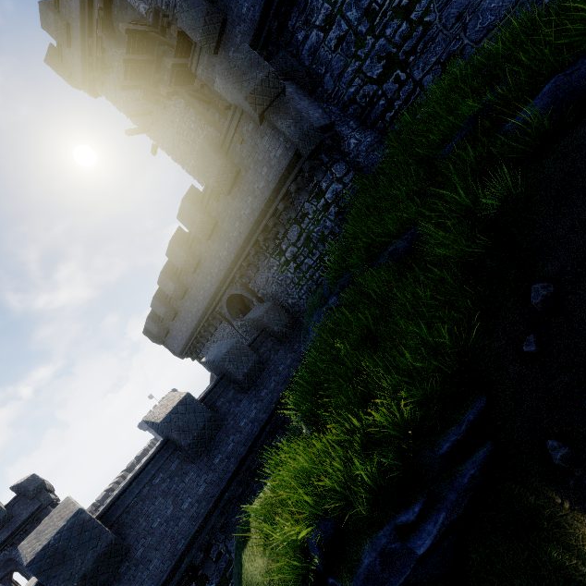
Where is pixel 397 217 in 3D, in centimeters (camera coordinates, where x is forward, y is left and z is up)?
(737, -262, 187)

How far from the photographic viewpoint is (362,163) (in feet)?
37.0

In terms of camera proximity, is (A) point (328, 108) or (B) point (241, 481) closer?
(B) point (241, 481)

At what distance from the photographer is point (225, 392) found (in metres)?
11.8

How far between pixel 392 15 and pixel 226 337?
1780 centimetres

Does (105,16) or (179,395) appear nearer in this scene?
(179,395)

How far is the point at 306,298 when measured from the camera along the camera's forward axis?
14.6 metres

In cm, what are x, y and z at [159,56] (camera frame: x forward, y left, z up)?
(1610, 728, 1285)

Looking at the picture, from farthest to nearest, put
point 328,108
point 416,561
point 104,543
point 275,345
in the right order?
point 275,345
point 328,108
point 104,543
point 416,561

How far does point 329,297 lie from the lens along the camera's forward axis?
976 centimetres

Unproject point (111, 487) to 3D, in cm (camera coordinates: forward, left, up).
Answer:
(5001, 3062, -3283)

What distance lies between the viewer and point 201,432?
1022 cm

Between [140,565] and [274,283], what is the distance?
36.3ft

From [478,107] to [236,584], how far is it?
1113cm

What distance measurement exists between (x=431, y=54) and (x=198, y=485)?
16207 mm

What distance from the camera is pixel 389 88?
424 inches

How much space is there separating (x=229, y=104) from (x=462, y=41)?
30.3 feet

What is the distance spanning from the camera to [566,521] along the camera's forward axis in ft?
9.91

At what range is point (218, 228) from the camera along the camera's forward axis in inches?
557

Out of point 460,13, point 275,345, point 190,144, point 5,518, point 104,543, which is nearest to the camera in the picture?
point 104,543

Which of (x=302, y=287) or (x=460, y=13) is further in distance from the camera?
(x=302, y=287)

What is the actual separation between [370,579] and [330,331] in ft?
14.4

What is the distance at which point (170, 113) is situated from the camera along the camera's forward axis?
1797cm
